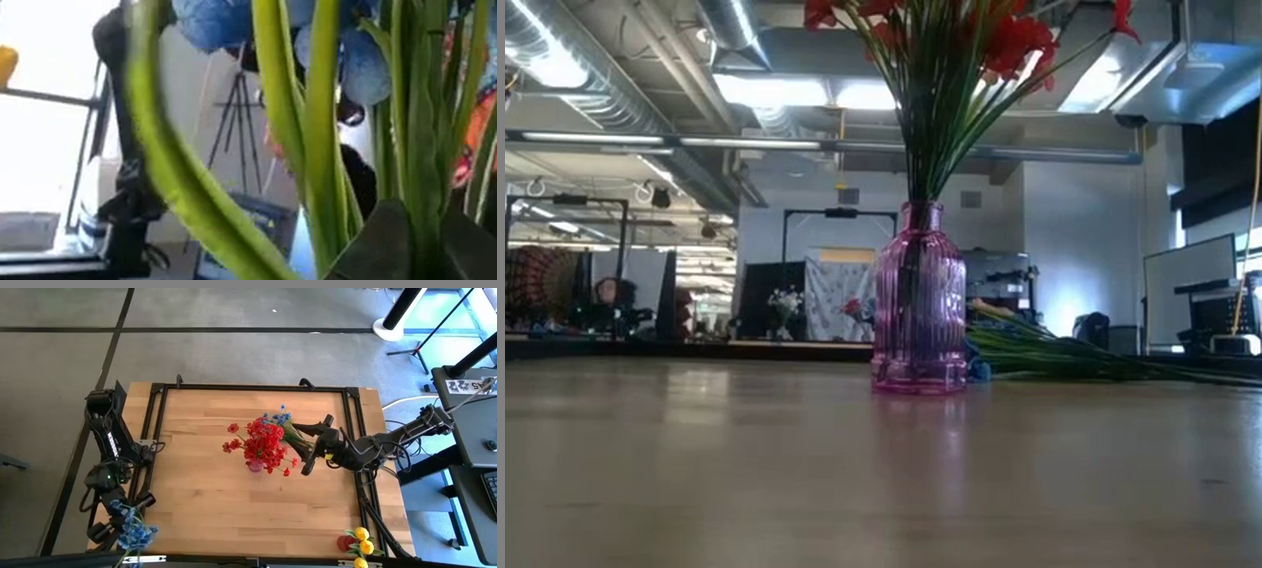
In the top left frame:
Prompt: Please determine whether the spot at pixel (64, 148) is closer to the camera than the spot at pixel (458, 7).
Response: No.

Prompt: Say how far the spot at pixel (26, 174) is from the spot at pixel (427, 129). Write numbers in words.
Response: Three hundred thirty-six centimetres.

Prompt: Which of the spot at pixel (26, 174) and the spot at pixel (427, 129) is at the front, depth-wise?
Response: The spot at pixel (427, 129).

Prompt: What distance is there between the spot at pixel (11, 57) and the spot at pixel (385, 62)? Write numbers in words.
Response: Fifty-eight centimetres.

Prompt: Estimate the distance between the camera and the spot at pixel (385, 62). Write numbers in words.
Response: Eleven centimetres.

Prompt: Camera distance of the spot at pixel (11, 57)? Write numbers in words.
Response: Sixty-two centimetres.

